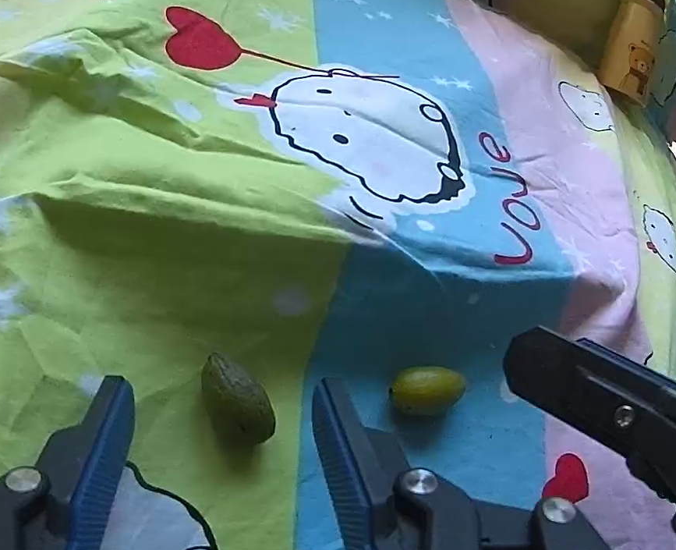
Camera-to-point at (595,57) range? Roughly is fine. -> 47 centimeters
From the camera, how far is the point at (51,338)? Roughly is fine. -> 11 centimeters
Give the depth of the point at (263,221) relative to the camera. Roughly is fine. -> 15 centimeters
What's the z-distance of the point at (387,142) from the camera? Roughly is fine. -> 21 centimeters
